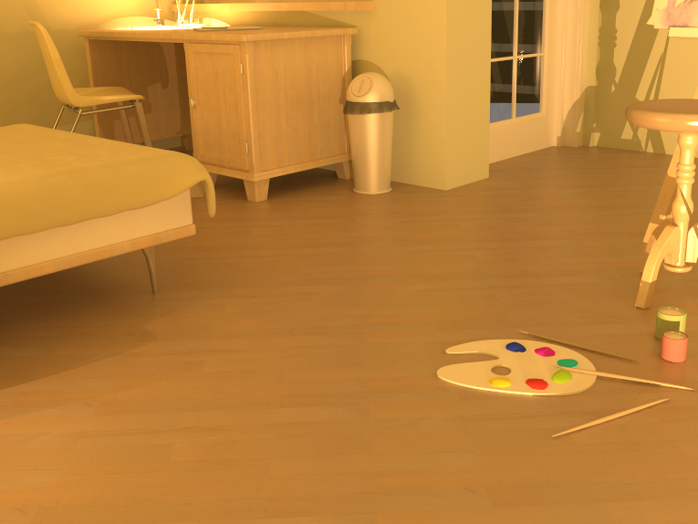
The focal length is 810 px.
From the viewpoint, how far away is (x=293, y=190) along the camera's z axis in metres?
3.77

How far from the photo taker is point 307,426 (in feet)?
5.62

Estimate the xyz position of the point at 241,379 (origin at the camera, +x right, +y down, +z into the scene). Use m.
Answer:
(-0.25, 0.28, 1.93)

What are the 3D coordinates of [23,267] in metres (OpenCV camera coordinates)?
(-0.84, 0.01, 2.13)

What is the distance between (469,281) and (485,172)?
4.85 feet

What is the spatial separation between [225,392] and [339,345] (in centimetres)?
35

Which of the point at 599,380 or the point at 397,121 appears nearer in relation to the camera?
the point at 599,380

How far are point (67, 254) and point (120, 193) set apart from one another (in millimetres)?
213

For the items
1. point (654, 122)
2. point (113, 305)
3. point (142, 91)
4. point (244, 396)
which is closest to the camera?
point (244, 396)

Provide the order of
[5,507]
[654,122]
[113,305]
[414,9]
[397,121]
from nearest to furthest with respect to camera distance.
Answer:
1. [5,507]
2. [654,122]
3. [113,305]
4. [414,9]
5. [397,121]

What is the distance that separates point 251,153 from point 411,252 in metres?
1.04

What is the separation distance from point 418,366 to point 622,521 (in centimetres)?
69

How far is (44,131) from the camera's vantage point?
9.46ft

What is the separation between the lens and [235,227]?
3.19 m

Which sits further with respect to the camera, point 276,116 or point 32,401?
point 276,116

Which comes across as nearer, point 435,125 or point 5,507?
point 5,507

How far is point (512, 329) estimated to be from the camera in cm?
216

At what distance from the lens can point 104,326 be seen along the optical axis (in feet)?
7.46

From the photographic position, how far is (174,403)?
72.2 inches

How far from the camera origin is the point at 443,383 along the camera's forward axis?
6.14 ft

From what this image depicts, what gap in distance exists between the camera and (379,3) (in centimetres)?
368

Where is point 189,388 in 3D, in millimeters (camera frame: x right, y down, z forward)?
(-368, 291, 1899)

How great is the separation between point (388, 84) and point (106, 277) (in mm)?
1543
